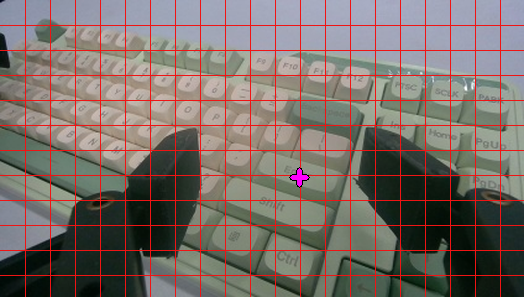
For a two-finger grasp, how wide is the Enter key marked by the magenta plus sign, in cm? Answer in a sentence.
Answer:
The true width of the Enter key marked by the magenta plus sign is 1.6 centimeters.
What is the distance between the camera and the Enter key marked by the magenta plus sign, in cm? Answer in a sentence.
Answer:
The Enter key marked by the magenta plus sign sits 12.4 centimeters from the camera.
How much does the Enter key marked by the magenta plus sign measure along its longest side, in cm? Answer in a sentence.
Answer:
The length of the Enter key marked by the magenta plus sign is about 3.9 centimeters.
